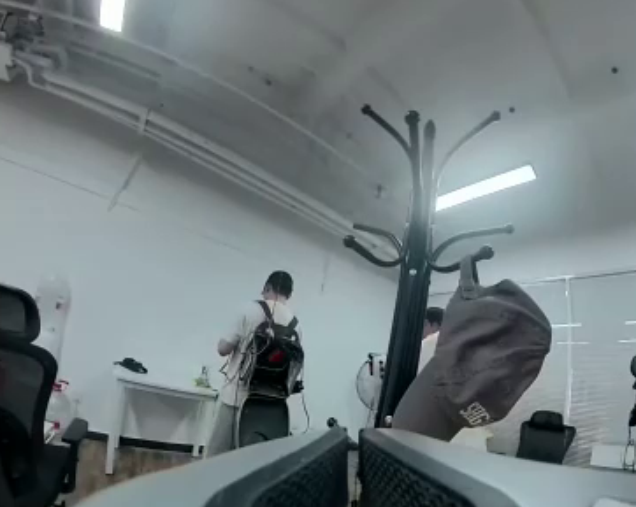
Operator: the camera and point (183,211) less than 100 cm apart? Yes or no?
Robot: no
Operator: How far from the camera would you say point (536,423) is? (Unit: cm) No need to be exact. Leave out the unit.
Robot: 163
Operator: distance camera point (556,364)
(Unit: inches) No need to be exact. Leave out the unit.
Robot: 75
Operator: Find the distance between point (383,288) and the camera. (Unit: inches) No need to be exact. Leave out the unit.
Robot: 162
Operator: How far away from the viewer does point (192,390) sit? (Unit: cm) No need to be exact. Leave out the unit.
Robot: 192
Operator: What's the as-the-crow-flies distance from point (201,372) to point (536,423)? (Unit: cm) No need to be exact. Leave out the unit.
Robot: 326
